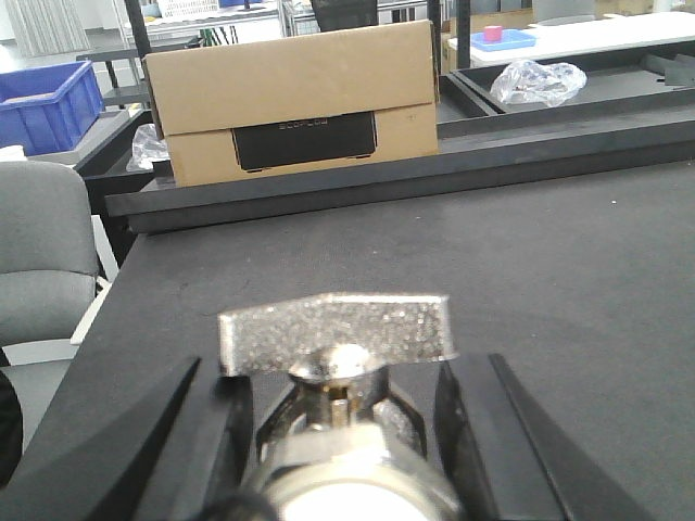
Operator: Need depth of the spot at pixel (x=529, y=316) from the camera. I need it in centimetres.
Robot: It's 65.8 cm away.
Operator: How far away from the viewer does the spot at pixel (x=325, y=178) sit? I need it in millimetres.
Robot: The camera is 932 mm from the spot at pixel (x=325, y=178).
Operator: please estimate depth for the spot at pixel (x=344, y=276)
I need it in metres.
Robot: About 0.776 m.
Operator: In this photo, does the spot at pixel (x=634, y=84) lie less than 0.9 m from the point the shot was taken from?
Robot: No.
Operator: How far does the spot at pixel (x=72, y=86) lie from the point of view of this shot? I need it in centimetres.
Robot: Somewhere near 155.3 cm.
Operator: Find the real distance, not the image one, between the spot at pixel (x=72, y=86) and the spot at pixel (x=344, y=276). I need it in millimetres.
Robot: Around 1196 mm.
